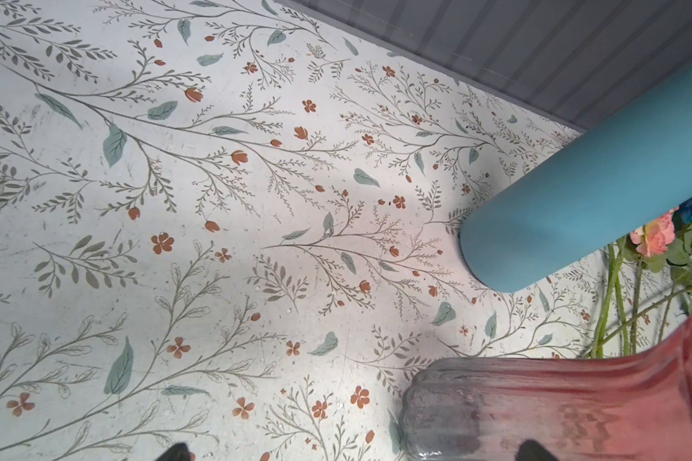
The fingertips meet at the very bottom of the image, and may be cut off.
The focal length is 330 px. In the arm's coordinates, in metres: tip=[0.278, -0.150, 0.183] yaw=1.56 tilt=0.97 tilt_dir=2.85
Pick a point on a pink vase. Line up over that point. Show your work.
Pink vase: at (687, 426)
Where the gripper would land: (264, 446)
Gap right in the image ≈ 0.107 m
Gap up in the image ≈ 0.008 m
Image right, in the arm's axes = (cos(yaw), sin(yaw)) = (cos(1.56), sin(1.56)) = (0.011, 1.000)
Image up, in the arm's axes = (-sin(yaw), cos(yaw)) = (-1.000, 0.011)
Move = gap right * image right + gap up * image up = 0.107 * (0.011, 1.000) + 0.008 * (-1.000, 0.011) = (-0.007, 0.107) m
New position = tip + move = (0.278, -0.150) + (-0.007, 0.107) = (0.271, -0.043) m
Length of the move = sqrt((-0.007)^2 + 0.107^2) = 0.107 m
Lined up to begin with (within 0.02 m)? 0.107 >= 0.02, so no
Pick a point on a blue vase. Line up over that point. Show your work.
Blue vase: at (683, 136)
Where the gripper would land: (264, 446)
Gap right in the image ≈ 0.211 m
Gap up in the image ≈ 0.165 m
Image right, in the arm's axes = (cos(yaw), sin(yaw)) = (cos(1.56), sin(1.56)) = (0.011, 1.000)
Image up, in the arm's axes = (-sin(yaw), cos(yaw)) = (-1.000, 0.011)
Move = gap right * image right + gap up * image up = 0.211 * (0.011, 1.000) + 0.165 * (-1.000, 0.011) = (-0.163, 0.213) m
New position = tip + move = (0.278, -0.150) + (-0.163, 0.213) = (0.115, 0.063) m
Length of the move = sqrt((-0.163)^2 + 0.213^2) = 0.268 m
Lined up to begin with (within 0.02 m)? 0.268 >= 0.02, so no
